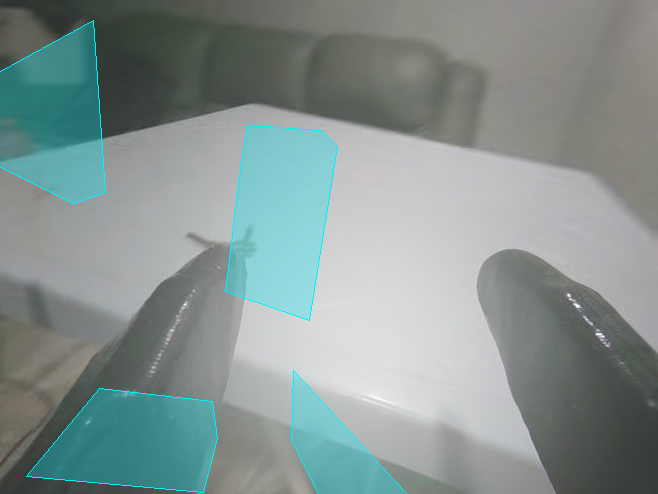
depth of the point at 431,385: 0.233 m
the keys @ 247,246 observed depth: 0.358 m
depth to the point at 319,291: 0.308 m
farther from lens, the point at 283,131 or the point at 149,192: the point at 283,131
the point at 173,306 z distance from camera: 0.070 m
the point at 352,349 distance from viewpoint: 0.255 m
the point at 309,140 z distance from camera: 0.829 m
